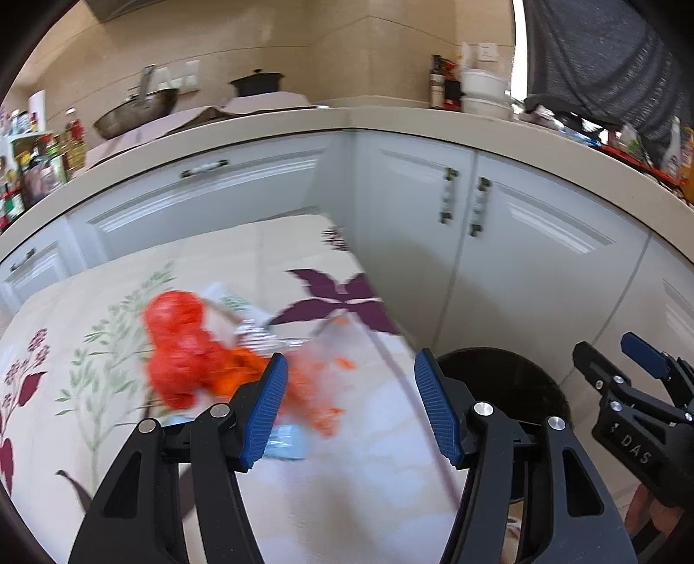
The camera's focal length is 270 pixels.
How much farther away does the point at column 357, row 190 sit than the bench at column 356, row 499?
(A) 41.9 centimeters (B) 17.0 centimeters (C) 26.7 centimeters (D) 65.6 centimeters
(D) 65.6 centimeters
For the log: distance between the point at column 422, row 461 and the bench at column 356, row 499?
(A) 1.0 centimeters (B) 4.4 centimeters (C) 2.1 centimeters
(B) 4.4 centimeters
What's the distance from my viewpoint to the point at column 422, row 461?
(A) 8.8 centimeters (B) 6.0 centimeters (C) 12.9 centimeters (D) 4.1 centimeters
(C) 12.9 centimeters
Let me know the depth of the point at column 230, row 95.
(A) 80.5 centimeters (B) 163.2 centimeters (C) 114.6 centimeters (D) 232.4 centimeters
(A) 80.5 centimeters
From where this photo was taken, how far away is the point at column 531, row 147?
(A) 28.7 centimeters (B) 83.5 centimeters (C) 16.8 centimeters (D) 49.0 centimeters
(A) 28.7 centimeters
Distance of the point at column 335, row 191 from the lens?
(A) 156.6 centimeters (B) 75.4 centimeters
(B) 75.4 centimeters
